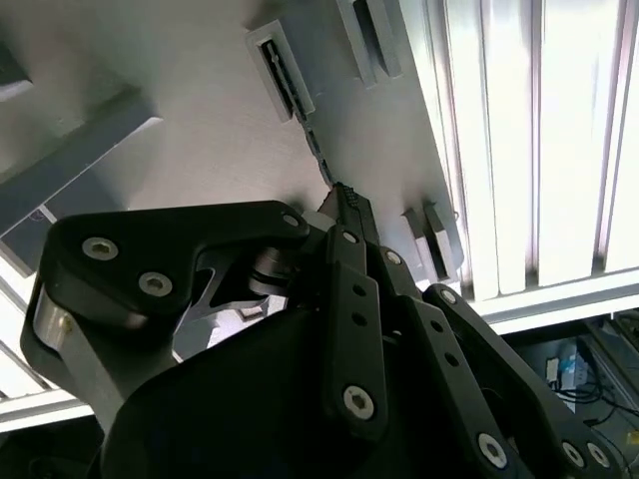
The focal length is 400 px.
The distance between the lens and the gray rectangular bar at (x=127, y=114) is 0.165 m.
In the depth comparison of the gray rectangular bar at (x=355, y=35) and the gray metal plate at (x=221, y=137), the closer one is the gray rectangular bar.
